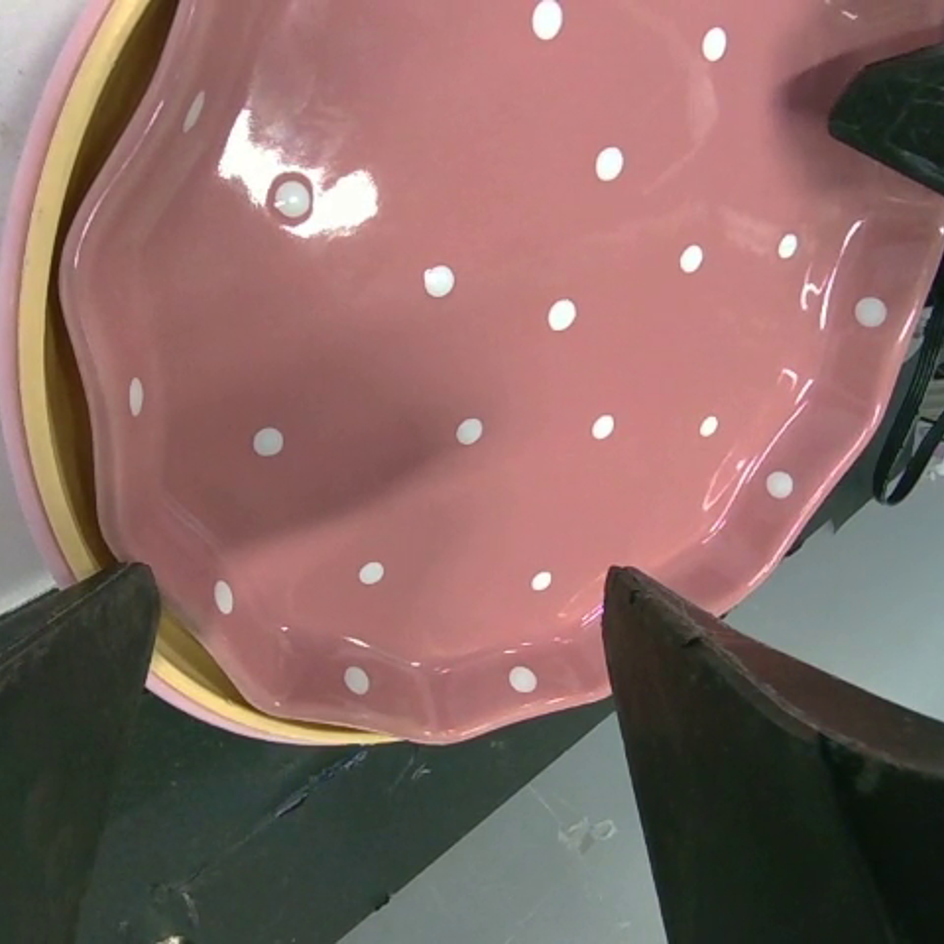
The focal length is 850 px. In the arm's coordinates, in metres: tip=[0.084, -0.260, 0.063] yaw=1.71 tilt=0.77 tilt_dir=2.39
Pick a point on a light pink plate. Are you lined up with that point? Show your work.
Light pink plate: at (498, 274)
Spot straight below the gripper: (283, 511)
Gap right in the image ≈ 0.046 m
Gap up in the image ≈ 0.044 m
Image right, in the arm's axes = (cos(yaw), sin(yaw)) = (cos(1.71), sin(1.71)) = (-0.139, 0.990)
Image up, in the arm's axes = (-sin(yaw), cos(yaw)) = (-0.990, -0.139)
Move = gap right × image right + gap up × image up = 0.046 × (-0.139, 0.990) + 0.044 × (-0.990, -0.139) = (-0.050, 0.039) m
New position = tip + move = (0.084, -0.260) + (-0.050, 0.039) = (0.034, -0.221) m
Length of the move = √((-0.050)² + 0.039²) = 0.063 m
Lined up (within 0.02 m)? 0.063 ≥ 0.02, so no
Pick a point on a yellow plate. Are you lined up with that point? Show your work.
Yellow plate: at (117, 67)
Spot straight below the gripper: (283, 511)
Gap right in the image ≈ -0.026 m
Gap up in the image ≈ 0.080 m
Image right, in the arm's axes = (cos(yaw), sin(yaw)) = (cos(1.71), sin(1.71)) = (-0.139, 0.990)
Image up, in the arm's axes = (-sin(yaw), cos(yaw)) = (-0.990, -0.139)
Move = gap right × image right + gap up × image up = -0.026 × (-0.139, 0.990) + 0.080 × (-0.990, -0.139) = (-0.076, -0.037) m
New position = tip + move = (0.084, -0.260) + (-0.076, -0.037) = (0.008, -0.297) m
Length of the move = √((-0.076)² + (-0.037)²) = 0.085 m
Lined up (within 0.02 m)? 0.085 ≥ 0.02, so no
